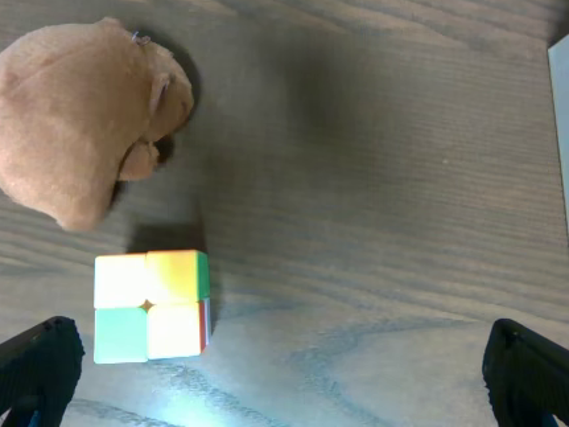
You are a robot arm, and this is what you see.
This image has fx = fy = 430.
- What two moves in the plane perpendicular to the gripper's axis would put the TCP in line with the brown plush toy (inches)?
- Left: 3.6 inches and up: 0.9 inches.
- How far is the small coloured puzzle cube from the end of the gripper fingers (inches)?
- About 4.8 inches.
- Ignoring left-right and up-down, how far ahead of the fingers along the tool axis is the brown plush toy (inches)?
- About 4.4 inches.
